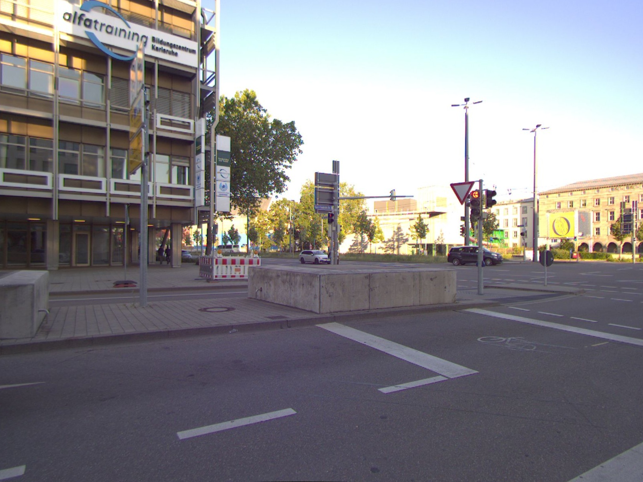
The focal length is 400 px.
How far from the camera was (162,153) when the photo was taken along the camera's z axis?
82.5ft

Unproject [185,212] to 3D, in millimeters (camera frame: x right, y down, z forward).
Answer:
(-8857, -1783, 25360)

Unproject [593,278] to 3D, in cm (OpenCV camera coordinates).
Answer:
(1201, 158, 1803)

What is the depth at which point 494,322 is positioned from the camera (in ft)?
24.8

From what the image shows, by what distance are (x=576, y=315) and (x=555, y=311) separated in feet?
1.84

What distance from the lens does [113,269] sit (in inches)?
890

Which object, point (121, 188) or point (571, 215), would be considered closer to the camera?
point (121, 188)

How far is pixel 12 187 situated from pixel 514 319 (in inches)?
890

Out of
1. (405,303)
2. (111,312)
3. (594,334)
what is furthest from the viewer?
(405,303)

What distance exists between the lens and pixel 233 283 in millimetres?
16040

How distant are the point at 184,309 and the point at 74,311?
206cm

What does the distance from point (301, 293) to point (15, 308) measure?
4742 mm

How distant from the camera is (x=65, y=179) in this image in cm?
2137

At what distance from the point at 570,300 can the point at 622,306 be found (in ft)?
3.49

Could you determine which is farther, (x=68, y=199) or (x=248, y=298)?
(x=68, y=199)

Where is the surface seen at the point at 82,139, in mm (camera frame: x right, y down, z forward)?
(-13542, -5546, 21878)

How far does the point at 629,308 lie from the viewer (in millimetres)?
9598

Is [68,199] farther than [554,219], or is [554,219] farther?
[554,219]

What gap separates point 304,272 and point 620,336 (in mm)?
5510

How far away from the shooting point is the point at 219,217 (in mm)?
50851

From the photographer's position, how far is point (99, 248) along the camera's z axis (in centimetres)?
3805

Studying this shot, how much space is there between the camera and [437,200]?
78.5 metres

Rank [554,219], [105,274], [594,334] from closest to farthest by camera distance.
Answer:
[594,334], [105,274], [554,219]
